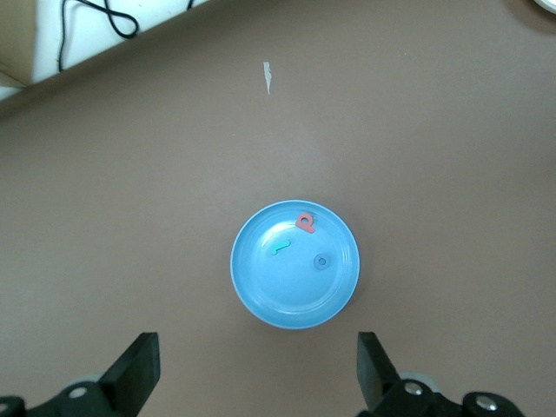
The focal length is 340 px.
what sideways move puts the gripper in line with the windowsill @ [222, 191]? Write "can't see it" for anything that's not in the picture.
can't see it
